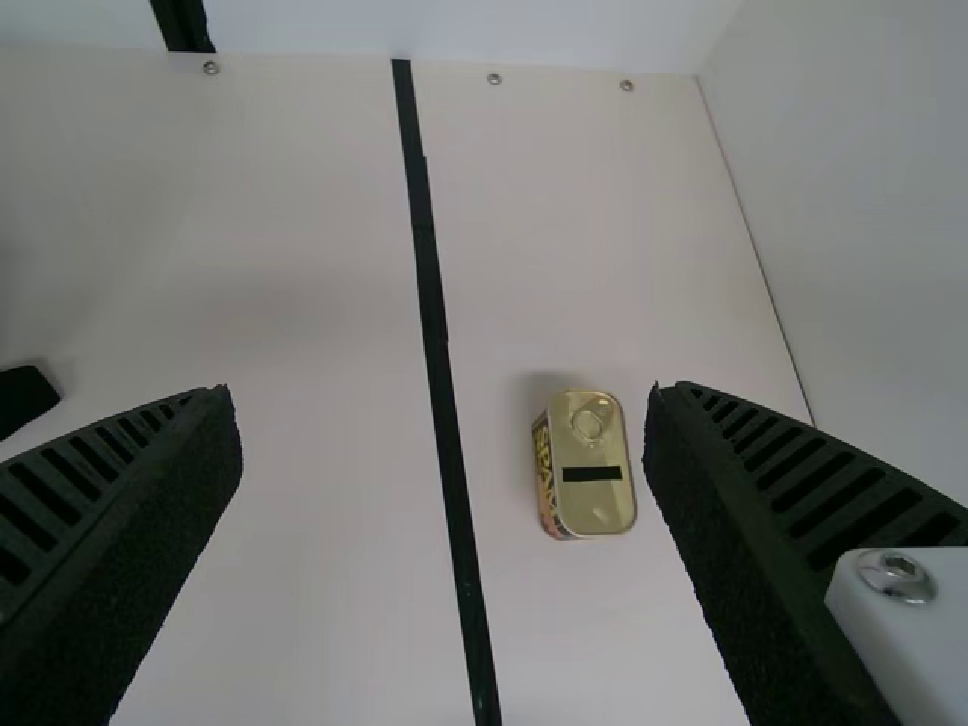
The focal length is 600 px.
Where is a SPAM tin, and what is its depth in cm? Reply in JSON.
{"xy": [589, 507], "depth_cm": 39.0}
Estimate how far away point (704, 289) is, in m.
0.530
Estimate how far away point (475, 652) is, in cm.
38.6
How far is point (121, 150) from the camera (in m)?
0.472
